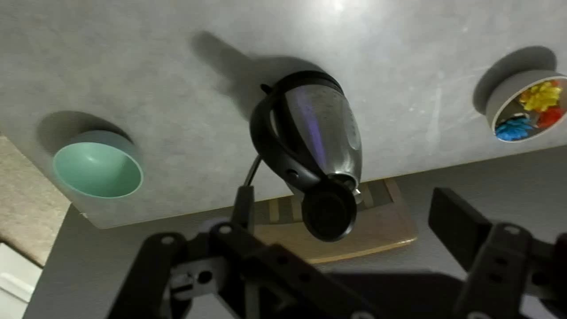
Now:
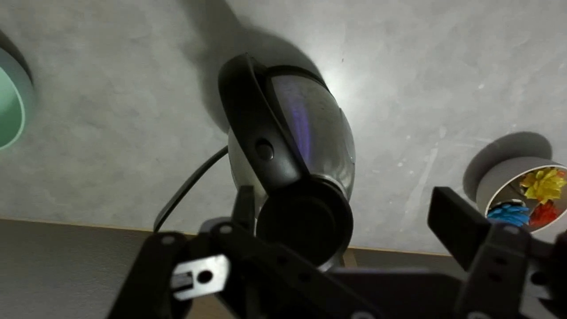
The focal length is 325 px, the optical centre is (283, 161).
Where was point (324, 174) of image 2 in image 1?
[335, 171]
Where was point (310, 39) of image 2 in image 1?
[305, 48]
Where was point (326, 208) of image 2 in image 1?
[338, 197]
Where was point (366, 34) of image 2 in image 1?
[348, 29]
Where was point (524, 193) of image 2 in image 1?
[524, 107]
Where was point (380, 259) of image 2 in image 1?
[418, 179]
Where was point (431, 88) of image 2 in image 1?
[419, 47]
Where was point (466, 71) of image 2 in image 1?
[447, 23]
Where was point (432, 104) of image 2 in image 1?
[424, 57]
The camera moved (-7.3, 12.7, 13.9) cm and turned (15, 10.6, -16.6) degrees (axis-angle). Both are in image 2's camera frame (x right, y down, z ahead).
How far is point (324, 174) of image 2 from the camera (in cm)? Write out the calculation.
In image 1: (335, 171)
Lens distortion: small
With the camera's turn undone = (335, 171) rotated by (-15, -10.6, 16.6) degrees = (258, 264)
Parallax in y = 264 − 174 = 90 px
Pixels from centre = 264 − 161 = 103 px
Depth = (focal length × move down − pixels from centre × move ahead) ÷ parallax = (325 × 12.7 − 103 × 13.9) ÷ 90 = (4127.5 − 1431.7) ÷ 90 = 2695.8 ÷ 90 = 30.0 cm
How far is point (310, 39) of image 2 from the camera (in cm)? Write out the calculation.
In image 1: (305, 48)
Lens distortion: small
With the camera's turn undone = (305, 48) rotated by (-15, -10.6, 16.6) degrees = (263, 138)
Parallax in y = 138 − 39 = 99 px
Pixels from centre = 138 − 161 = -23 px
Depth = (focal length × move down − pixels from centre × move ahead) ÷ parallax = (325 × 12.7 − (-23) × 13.9) ÷ 99 = (4127.5 − (-319.7)) ÷ 99 = 4447.2 ÷ 99 = 44.9 cm
